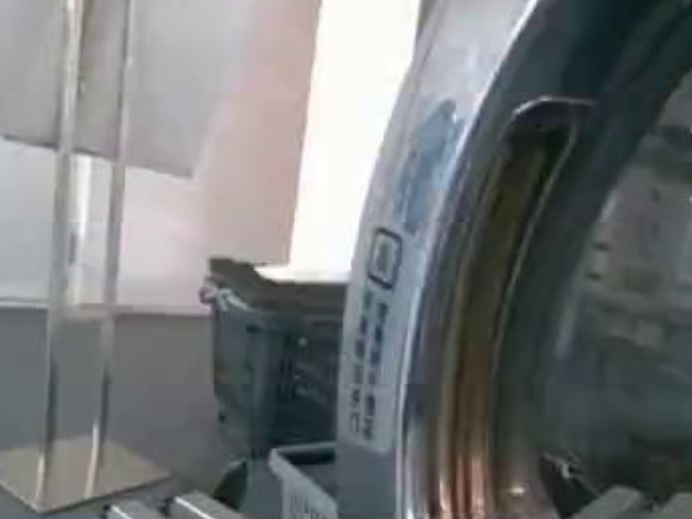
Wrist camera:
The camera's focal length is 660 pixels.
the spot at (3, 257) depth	2.91 m.
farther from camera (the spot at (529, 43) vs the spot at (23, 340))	The spot at (23, 340).
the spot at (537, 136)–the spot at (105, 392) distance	1.39 m.
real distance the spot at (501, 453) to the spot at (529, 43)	0.16 m.
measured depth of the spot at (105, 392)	1.45 m.
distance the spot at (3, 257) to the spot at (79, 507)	2.00 m.
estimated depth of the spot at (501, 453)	0.27 m.
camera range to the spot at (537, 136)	0.24 m.
